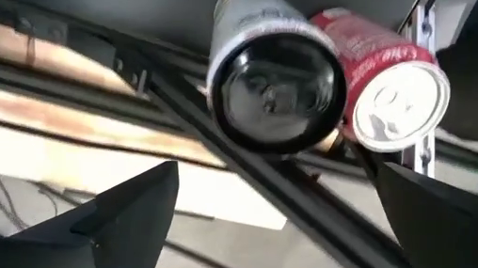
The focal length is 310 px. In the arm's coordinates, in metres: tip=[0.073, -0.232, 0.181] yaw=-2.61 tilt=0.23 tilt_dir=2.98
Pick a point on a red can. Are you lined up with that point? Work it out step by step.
Red can: at (388, 90)
Spot straight below the gripper: (266, 146)
Error right in the image ≈ 0.073 m
Error up in the image ≈ 0.007 m
Image right, in the arm's axes = (cos(yaw), sin(yaw)) = (cos(-2.61), sin(-2.61)) = (-0.862, -0.507)
Image up, in the arm's axes = (-sin(yaw), cos(yaw)) = (0.507, -0.862)
Move = error right · image right + error up · image up = 0.073 · (-0.862, -0.507) + 0.007 · (0.507, -0.862) = (-0.059, -0.043) m
Goal = tip + move = (0.073, -0.232) + (-0.059, -0.043) = (0.014, -0.275) m
Distance to move = √((-0.059)² + (-0.043)²) = 0.073 m
Lined up (within 0.02 m)? 0.073 ≥ 0.02, so no
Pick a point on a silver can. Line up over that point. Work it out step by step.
Silver can: at (274, 71)
Spot straight below the gripper: (266, 146)
Error right in the image ≈ 0.003 m
Error up in the image ≈ 0.032 m
Image right, in the arm's axes = (cos(yaw), sin(yaw)) = (cos(-2.61), sin(-2.61)) = (-0.862, -0.507)
Image up, in the arm's axes = (-sin(yaw), cos(yaw)) = (0.507, -0.862)
Move = error right · image right + error up · image up = 0.003 · (-0.862, -0.507) + 0.032 · (0.507, -0.862) = (0.014, -0.029) m
Goal = tip + move = (0.073, -0.232) + (0.014, -0.029) = (0.087, -0.261) m
Distance to move = √(0.014² + (-0.029)²) = 0.032 m
Lined up before the move (within 0.02 m)? 0.032 ≥ 0.02, so no
